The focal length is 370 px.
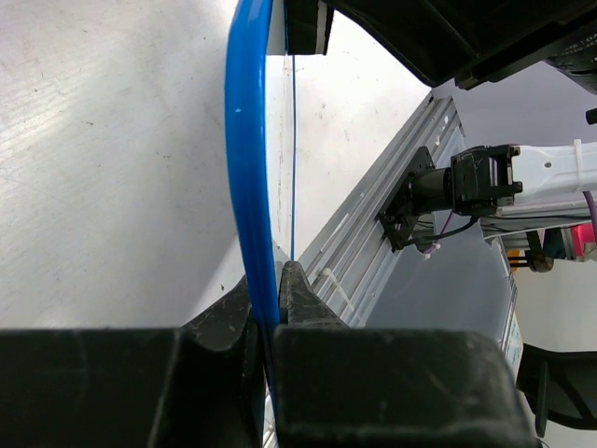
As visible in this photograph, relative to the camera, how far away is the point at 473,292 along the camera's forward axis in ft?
2.451

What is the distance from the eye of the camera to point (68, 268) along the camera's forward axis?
229 millimetres

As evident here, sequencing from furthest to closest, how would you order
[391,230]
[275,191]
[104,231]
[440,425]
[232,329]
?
[391,230], [275,191], [104,231], [232,329], [440,425]

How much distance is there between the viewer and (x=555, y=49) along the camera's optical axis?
153 millimetres

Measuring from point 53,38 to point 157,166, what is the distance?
101mm

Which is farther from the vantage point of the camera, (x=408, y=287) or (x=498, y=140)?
(x=498, y=140)

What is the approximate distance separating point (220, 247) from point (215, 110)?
0.121 metres

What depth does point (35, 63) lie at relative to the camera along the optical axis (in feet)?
0.740

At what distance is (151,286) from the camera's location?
0.266 m

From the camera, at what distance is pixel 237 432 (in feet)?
0.239

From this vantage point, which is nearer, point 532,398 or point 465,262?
point 465,262

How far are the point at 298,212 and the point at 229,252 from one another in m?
0.100

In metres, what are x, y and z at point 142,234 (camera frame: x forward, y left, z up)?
(0.265, 0.108, -0.005)

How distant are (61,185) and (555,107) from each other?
0.778 meters

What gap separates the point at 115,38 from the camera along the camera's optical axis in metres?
0.262

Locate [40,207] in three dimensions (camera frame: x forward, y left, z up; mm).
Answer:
(221, 153, 12)

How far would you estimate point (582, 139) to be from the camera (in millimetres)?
662
